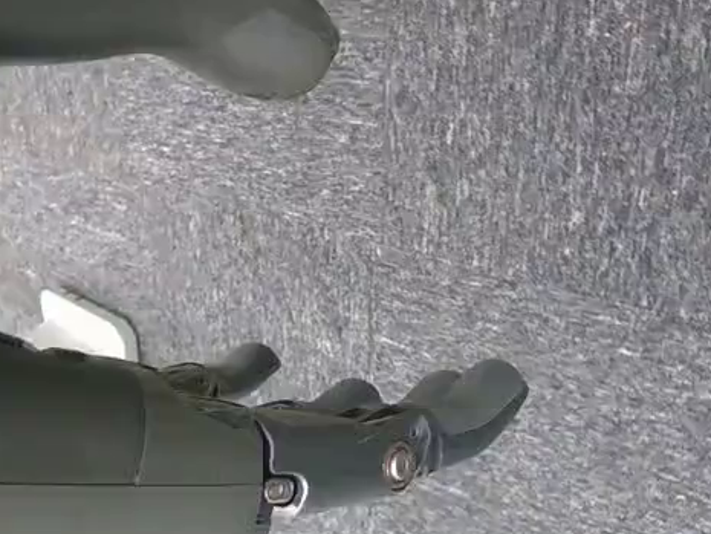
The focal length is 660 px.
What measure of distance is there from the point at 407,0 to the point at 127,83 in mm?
492

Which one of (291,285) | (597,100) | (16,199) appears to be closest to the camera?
(597,100)

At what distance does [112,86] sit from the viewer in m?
0.975

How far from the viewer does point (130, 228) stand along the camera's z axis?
3.488 ft

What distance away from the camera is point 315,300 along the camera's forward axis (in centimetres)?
85.1

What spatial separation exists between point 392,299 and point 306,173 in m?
0.181

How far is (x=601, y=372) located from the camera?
641 millimetres

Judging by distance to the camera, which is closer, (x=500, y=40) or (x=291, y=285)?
(x=500, y=40)

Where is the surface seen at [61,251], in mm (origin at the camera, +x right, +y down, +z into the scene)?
(-551, -29, 1227)

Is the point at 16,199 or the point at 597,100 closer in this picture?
the point at 597,100

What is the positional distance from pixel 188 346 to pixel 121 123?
0.364 meters

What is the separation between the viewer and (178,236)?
38.98 inches

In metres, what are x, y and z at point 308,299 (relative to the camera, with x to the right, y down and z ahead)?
(-0.062, 0.042, 0.862)

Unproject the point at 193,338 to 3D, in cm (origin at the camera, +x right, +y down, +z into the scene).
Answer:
(-25.9, 11.5, 105.3)

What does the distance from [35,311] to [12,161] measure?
13.04 inches

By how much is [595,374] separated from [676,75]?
28.4 cm

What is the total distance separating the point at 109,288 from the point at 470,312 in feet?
2.359

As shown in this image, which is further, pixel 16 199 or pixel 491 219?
pixel 16 199

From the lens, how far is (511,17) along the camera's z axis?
1.929 ft

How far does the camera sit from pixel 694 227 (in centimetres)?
54.8

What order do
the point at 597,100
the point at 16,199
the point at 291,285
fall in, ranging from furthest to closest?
the point at 16,199 > the point at 291,285 > the point at 597,100

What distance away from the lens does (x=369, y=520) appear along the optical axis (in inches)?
36.34

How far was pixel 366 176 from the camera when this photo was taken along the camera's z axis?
29.17 inches
